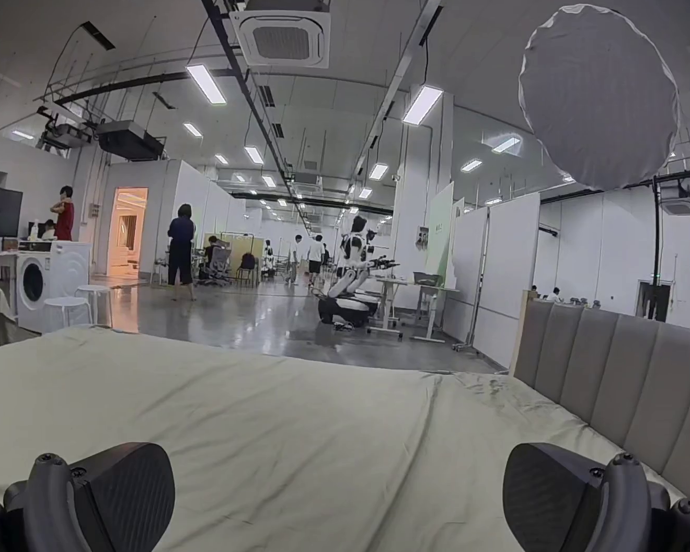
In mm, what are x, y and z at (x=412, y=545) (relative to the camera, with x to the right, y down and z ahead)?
(96, 361, 282)

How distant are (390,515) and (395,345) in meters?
3.196

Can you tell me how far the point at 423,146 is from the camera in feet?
20.572

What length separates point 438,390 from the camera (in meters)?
0.912

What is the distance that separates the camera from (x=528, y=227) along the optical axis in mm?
2555

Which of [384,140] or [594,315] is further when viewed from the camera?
[384,140]

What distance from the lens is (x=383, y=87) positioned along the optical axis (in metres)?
5.946

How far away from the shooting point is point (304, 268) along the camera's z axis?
7.695m

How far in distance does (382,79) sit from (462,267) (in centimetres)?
453.6

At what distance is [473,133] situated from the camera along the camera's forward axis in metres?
6.469

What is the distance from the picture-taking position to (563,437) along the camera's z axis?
0.569m

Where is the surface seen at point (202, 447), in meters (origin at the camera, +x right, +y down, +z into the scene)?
(-0.265, 0.310, 0.444)

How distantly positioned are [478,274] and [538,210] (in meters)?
1.285

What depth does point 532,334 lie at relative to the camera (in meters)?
1.038

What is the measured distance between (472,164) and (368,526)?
793.6cm

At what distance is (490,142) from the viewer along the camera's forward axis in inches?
258.76

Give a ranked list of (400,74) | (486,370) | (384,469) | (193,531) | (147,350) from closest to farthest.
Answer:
(193,531), (384,469), (147,350), (486,370), (400,74)

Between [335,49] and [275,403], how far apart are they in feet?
20.253

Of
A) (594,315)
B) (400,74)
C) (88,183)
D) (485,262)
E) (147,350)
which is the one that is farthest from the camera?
(88,183)

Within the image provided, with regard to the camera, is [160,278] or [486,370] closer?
[486,370]

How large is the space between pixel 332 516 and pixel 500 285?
3.174 meters

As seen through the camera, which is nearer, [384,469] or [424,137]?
[384,469]

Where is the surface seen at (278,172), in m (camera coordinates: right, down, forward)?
(-1.815, -2.908, 7.912)
